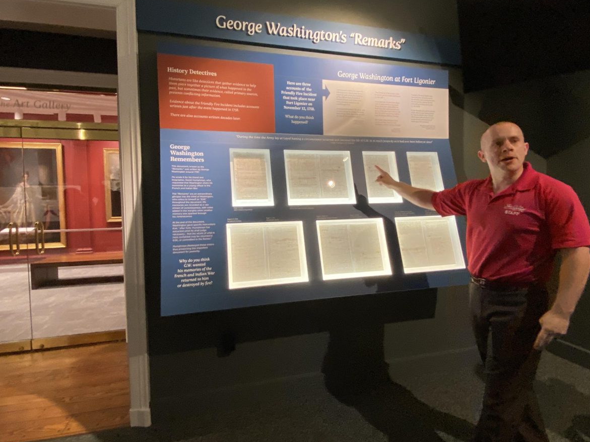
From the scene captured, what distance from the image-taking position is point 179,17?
1.95 metres

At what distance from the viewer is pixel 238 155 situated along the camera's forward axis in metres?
1.97

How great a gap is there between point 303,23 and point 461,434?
2631mm

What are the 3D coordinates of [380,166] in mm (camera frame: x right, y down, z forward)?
(564, -358, 2233)

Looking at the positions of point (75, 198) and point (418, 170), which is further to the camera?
point (75, 198)

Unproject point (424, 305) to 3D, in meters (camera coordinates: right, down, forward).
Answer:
(0.98, 0.64, 2.55)

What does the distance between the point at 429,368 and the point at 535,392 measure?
677 millimetres

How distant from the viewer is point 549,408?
214cm

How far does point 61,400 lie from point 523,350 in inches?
114

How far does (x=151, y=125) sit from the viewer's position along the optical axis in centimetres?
199

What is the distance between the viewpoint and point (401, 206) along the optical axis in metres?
2.25

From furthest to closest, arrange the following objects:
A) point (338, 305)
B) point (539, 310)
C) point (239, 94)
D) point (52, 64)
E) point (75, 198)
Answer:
point (75, 198) > point (52, 64) > point (338, 305) > point (239, 94) > point (539, 310)

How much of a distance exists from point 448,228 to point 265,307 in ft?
4.46

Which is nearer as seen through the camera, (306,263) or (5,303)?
(306,263)

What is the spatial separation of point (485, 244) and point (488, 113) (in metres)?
1.62

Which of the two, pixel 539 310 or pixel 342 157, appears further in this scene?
pixel 342 157

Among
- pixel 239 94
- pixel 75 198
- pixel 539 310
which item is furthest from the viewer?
pixel 75 198

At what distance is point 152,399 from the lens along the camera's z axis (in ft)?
6.76

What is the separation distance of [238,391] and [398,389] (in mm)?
1109

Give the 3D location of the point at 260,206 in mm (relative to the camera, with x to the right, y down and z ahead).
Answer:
(-204, -87, 1984)

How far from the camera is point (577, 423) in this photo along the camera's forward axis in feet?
6.53

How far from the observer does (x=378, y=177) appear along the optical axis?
2.16m

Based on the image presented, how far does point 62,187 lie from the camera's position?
3.94 meters
